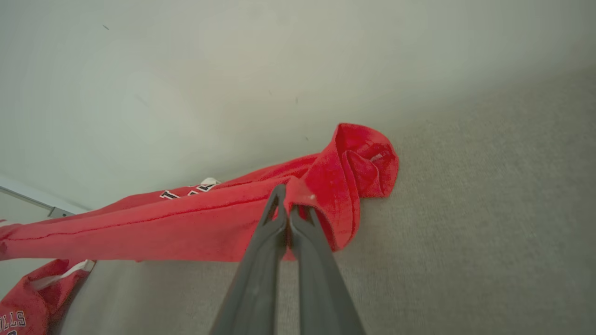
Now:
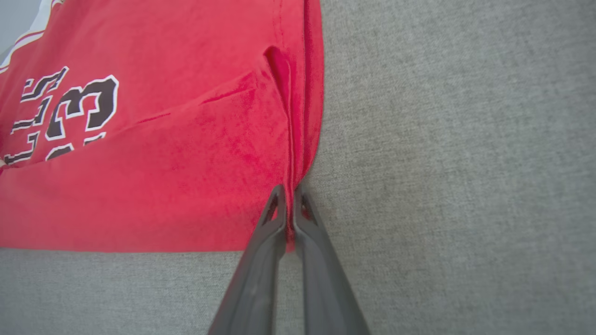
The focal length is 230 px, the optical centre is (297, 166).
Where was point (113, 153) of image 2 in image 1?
out of view
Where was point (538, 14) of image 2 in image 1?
out of view
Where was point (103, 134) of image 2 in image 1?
out of view
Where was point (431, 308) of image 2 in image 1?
out of view
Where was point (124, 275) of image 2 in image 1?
out of view
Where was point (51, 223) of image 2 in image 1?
out of view
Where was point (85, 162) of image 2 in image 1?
out of view
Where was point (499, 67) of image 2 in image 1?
out of view
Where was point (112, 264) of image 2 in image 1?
out of view
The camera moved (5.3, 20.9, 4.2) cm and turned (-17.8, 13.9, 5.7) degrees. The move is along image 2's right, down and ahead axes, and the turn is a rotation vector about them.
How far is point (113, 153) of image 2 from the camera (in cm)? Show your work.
In image 1: out of view, so can't triangulate
Depth by eye ≈ 13.5 cm
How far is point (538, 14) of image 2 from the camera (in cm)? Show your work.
In image 1: out of view, so can't triangulate
Depth by eye ≈ 8.8 cm
